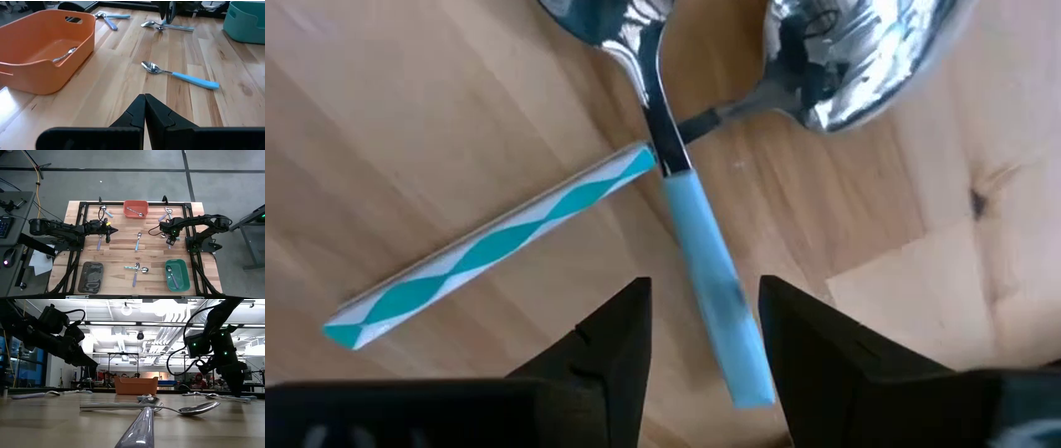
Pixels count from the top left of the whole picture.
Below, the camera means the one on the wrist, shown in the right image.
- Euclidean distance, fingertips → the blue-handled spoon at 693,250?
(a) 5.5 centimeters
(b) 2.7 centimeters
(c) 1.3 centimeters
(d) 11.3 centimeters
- (c) 1.3 centimeters
